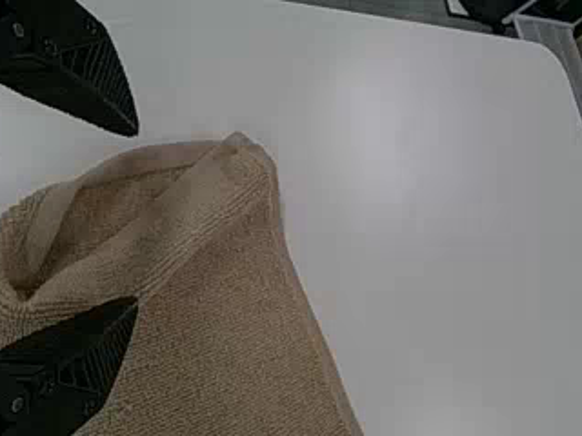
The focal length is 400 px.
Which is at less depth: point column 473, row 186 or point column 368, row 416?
Point column 368, row 416

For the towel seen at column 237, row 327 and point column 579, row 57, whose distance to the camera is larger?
Point column 579, row 57

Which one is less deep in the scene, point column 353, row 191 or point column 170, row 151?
Point column 170, row 151

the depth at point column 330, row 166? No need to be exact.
0.28 metres

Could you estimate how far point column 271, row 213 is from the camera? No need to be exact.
0.25 metres

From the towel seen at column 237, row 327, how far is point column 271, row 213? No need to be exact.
0.07 metres

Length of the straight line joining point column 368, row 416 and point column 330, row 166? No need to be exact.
0.17 metres

